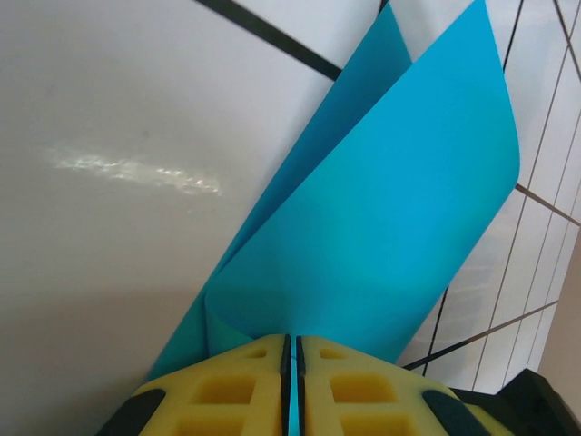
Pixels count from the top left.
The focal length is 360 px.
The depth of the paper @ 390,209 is 12.1 cm.
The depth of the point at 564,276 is 44.8 cm.
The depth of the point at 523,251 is 27.0 cm.
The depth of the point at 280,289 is 9.4 cm.
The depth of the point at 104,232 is 6.2 cm.
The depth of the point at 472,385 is 25.3 cm.
